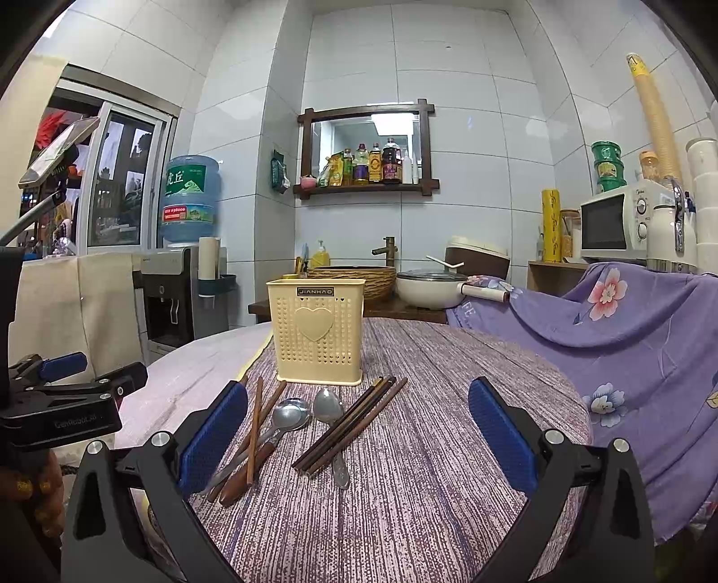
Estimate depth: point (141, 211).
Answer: About 965 millimeters.
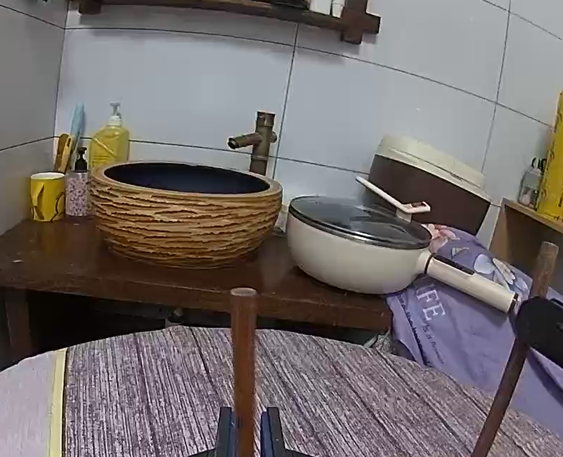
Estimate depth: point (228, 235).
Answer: About 756 millimeters.
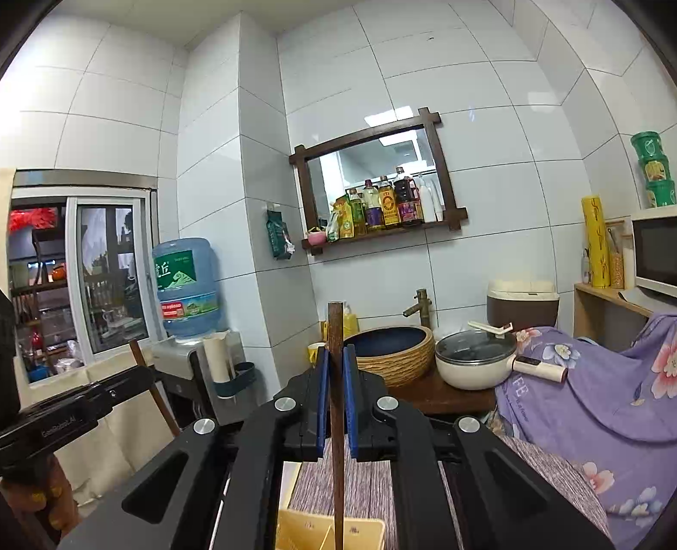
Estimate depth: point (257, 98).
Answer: About 1074 millimeters.
